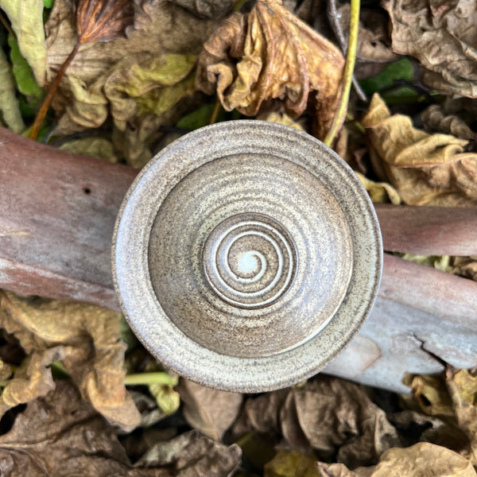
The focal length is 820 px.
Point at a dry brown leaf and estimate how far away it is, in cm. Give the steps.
Location: (323, 420)
Edges: (244, 407), (397, 434)
Apparent size = sqrt((397 - 244)**2 + (434 - 407)**2) = 155 px
Physical size ~ 6.4 cm
Depth = focal length * physical size / apparent size = 820 * 6.4 / 155 = 33.9 cm
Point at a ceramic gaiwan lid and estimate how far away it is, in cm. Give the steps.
Location: (246, 257)
Edges: (203, 383), (289, 128)
Apparent size = sqrt((289 - 203)**2 + (383 - 128)**2) = 269 px
Physical size ~ 9.1 cm
Depth = focal length * physical size / apparent size = 820 * 9.1 / 269 = 27.7 cm
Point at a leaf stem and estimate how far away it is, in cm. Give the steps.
Location: (52, 93)
Edges: (30, 138), (78, 40)
Apparent size = sqrt((78 - 30)**2 + (138 - 40)**2) = 109 px
Physical size ~ 4.3 cm
Depth = focal length * physical size / apparent size = 820 * 4.3 / 109 = 32.3 cm
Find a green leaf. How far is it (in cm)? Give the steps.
Location: (23, 71)
Edges: (8, 36), (34, 97)
Apparent size = sqrt((34 - 8)**2 + (97 - 36)**2) = 66 px
Physical size ~ 2.7 cm
Depth = focal length * physical size / apparent size = 820 * 2.7 / 66 = 33.5 cm
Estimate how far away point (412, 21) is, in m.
0.322
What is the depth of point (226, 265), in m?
0.271
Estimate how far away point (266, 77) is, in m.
0.306
